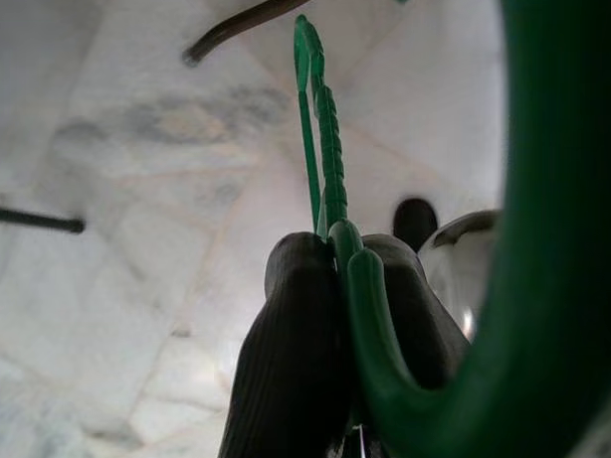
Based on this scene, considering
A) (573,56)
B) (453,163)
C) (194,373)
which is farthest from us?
(194,373)

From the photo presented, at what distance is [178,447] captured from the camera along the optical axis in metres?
0.722

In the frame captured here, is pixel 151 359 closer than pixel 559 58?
No

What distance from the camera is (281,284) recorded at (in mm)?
70

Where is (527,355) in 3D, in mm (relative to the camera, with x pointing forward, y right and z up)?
(66, 37, -21)

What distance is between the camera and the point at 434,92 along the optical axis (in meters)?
0.570

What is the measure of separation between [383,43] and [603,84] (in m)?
0.557

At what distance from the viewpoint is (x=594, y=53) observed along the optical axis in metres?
0.070

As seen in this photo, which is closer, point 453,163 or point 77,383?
point 453,163

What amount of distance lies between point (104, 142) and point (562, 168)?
2.327 ft

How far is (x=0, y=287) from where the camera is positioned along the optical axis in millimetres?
733

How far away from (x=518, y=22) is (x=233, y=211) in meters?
0.575

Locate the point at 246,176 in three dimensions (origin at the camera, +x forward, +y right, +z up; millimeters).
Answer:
(630, -92, 82)

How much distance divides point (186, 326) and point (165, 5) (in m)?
0.508

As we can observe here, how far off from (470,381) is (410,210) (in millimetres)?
542

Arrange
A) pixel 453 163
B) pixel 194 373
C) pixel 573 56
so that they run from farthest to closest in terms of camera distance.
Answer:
pixel 194 373 → pixel 453 163 → pixel 573 56

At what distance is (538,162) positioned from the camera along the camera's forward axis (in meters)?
0.077

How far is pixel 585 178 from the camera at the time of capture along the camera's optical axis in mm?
68

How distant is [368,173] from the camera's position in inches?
23.57

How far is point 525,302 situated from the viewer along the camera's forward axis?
0.069 metres

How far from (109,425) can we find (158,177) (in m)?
0.463

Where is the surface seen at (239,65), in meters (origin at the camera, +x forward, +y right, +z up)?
(0.604, -0.099, 0.246)
